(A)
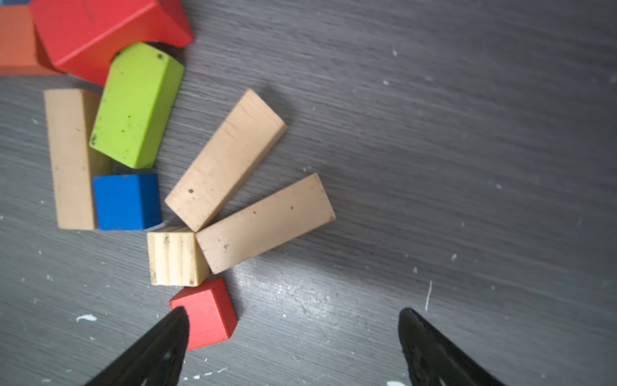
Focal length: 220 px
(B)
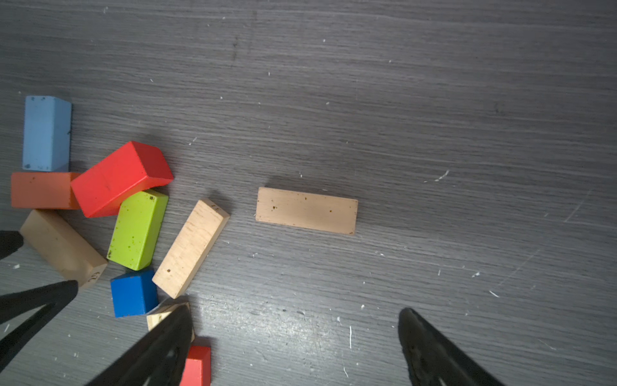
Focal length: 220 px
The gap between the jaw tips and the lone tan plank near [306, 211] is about 7.4 centimeters.
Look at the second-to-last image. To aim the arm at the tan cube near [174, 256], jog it 6.8 centimeters to the left and 0.3 centimeters up.
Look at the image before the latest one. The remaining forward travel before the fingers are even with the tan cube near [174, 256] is 3.3 centimeters.
